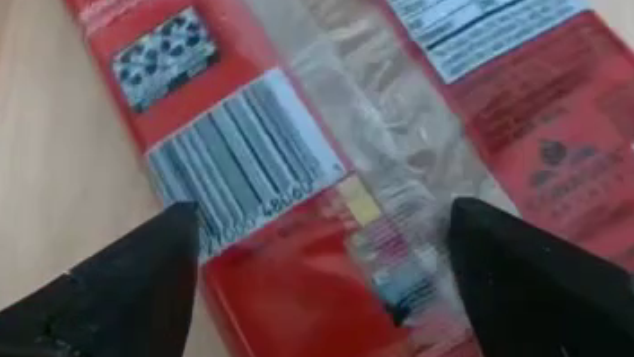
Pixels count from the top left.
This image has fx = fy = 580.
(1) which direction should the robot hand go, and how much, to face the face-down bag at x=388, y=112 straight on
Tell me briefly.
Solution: 0.014 metres to the right and 0.017 metres up should do it.
